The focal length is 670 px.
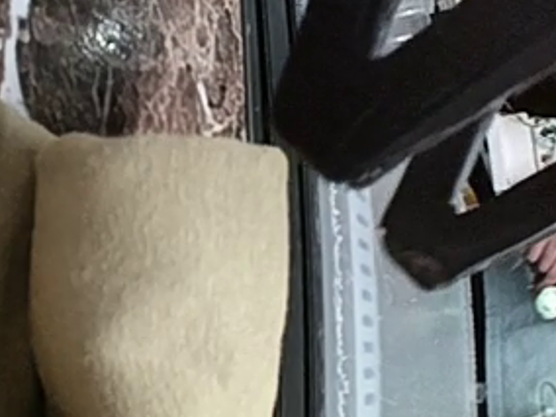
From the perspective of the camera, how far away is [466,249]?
119mm

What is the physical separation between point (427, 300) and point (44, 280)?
0.364m

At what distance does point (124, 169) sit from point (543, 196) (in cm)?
7.5

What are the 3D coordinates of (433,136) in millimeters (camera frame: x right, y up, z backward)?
(18, 8, -75)

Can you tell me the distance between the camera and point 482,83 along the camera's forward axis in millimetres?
72

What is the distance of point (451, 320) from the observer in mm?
523

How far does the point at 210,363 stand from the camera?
8.9 cm

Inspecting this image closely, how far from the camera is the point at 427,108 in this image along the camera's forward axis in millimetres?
74

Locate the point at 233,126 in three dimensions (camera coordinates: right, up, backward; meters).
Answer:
(-0.012, 0.023, -0.190)

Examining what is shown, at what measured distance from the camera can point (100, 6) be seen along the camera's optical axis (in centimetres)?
13.4

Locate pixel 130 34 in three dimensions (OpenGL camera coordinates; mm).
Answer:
(-33, 39, -145)

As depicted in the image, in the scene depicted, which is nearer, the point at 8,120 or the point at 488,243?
the point at 8,120

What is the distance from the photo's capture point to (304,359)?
224mm

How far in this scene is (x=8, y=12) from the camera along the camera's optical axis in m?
0.107

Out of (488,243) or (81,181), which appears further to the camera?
(488,243)

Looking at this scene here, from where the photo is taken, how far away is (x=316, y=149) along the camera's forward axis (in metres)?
0.080

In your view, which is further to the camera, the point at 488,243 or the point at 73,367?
the point at 488,243

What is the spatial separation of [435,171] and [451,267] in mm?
19

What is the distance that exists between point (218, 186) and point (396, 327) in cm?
25.6

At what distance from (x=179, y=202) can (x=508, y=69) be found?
4.5cm

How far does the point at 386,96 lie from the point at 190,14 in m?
0.111
